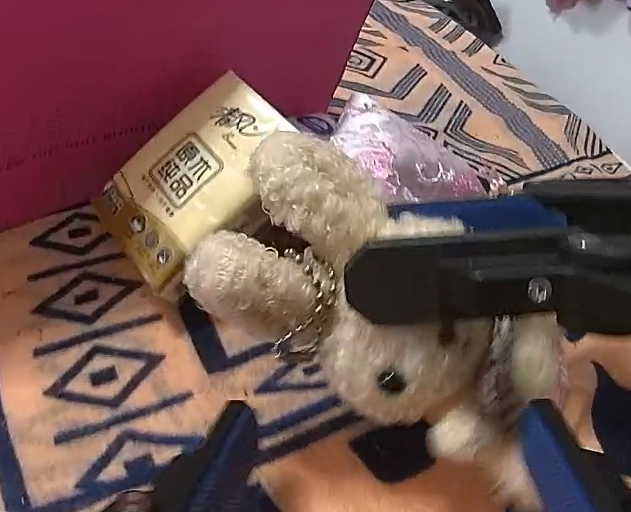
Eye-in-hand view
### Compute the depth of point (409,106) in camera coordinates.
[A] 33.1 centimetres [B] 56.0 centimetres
[A] 33.1 centimetres

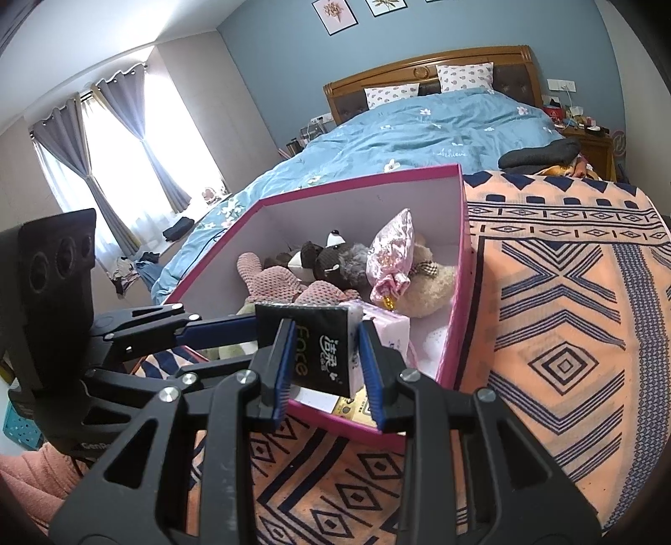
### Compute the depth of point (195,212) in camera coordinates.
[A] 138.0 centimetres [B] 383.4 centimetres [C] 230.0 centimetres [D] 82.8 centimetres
[C] 230.0 centimetres

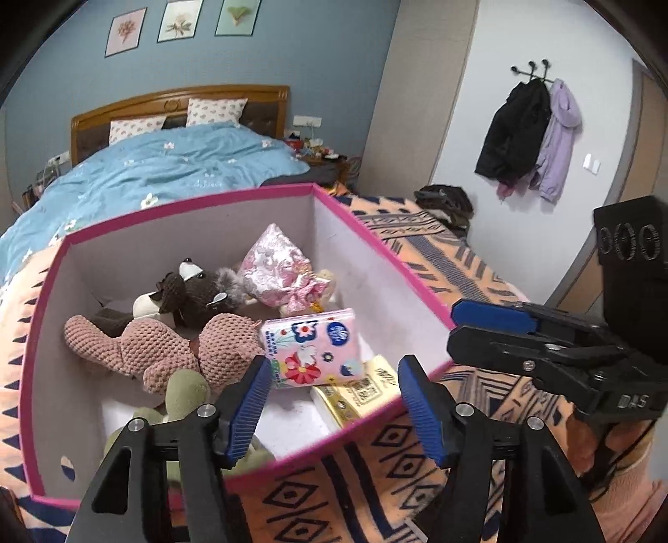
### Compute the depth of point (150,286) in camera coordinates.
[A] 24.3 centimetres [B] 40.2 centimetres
[A] 24.3 centimetres

